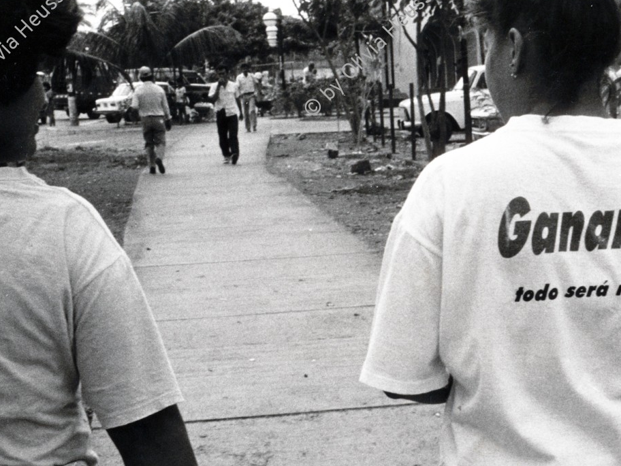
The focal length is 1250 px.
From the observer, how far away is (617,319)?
1.89 meters

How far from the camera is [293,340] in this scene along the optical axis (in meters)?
7.30

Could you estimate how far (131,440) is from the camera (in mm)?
1986

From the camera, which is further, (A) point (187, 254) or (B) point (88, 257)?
(A) point (187, 254)

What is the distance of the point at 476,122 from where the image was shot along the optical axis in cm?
2121

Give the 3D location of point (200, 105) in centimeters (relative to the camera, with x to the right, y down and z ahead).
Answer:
(-377, -436, 4345)

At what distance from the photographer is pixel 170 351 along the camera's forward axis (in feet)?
23.7

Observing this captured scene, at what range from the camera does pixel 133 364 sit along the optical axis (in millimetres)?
1936

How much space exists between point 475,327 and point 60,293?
0.62 metres

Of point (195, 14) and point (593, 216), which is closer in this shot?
point (593, 216)

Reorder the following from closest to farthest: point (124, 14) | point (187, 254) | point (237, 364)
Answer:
point (237, 364), point (187, 254), point (124, 14)

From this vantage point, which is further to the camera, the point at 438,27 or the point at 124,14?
the point at 124,14

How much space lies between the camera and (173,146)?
93.4 feet

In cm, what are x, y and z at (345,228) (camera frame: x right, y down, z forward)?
(34, -4, 1188)

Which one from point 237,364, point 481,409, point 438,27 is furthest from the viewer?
point 438,27

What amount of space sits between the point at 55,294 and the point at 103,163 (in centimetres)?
2102

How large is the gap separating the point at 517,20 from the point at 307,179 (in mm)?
15659

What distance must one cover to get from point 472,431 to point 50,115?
39881 millimetres

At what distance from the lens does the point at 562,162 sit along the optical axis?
75.1 inches

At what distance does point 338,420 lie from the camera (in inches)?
226

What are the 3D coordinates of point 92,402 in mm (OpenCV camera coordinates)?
(-336, 262, 1940)

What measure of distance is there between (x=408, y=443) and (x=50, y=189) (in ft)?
11.8

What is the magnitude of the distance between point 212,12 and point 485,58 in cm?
5463
